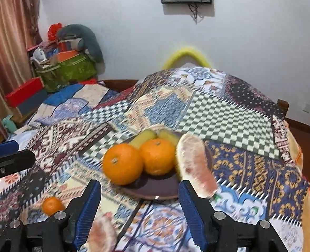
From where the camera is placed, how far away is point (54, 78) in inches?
53.25

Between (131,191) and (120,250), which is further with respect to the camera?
(131,191)

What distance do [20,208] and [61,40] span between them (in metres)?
1.69

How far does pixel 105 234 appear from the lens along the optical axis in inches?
6.88

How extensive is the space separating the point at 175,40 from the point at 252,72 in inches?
27.37

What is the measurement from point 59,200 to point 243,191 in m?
0.31

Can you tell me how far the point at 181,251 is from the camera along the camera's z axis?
0.529 feet

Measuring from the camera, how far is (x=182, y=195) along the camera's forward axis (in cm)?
10.2

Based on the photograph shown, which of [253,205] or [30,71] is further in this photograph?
[30,71]

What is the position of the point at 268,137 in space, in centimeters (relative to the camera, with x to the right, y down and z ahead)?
(30.3, 2.2, 35.7)

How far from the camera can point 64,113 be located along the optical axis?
2.686ft

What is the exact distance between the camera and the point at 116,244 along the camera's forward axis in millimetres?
175

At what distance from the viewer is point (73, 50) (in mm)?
1368

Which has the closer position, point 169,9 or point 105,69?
point 169,9

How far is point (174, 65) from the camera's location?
1376 mm

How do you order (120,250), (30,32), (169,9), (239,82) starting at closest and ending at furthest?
(120,250), (239,82), (169,9), (30,32)

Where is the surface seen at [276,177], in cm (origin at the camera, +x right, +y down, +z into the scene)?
(22.8, 8.5, 22.8)

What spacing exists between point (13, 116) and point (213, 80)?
4.195ft

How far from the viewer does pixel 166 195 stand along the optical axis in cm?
21.9

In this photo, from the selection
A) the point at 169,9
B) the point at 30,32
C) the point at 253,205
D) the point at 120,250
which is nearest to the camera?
the point at 120,250

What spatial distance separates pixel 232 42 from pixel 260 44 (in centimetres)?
25.0

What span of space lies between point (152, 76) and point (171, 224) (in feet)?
1.96

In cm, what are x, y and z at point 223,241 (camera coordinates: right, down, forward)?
(3.2, 4.9, 5.3)
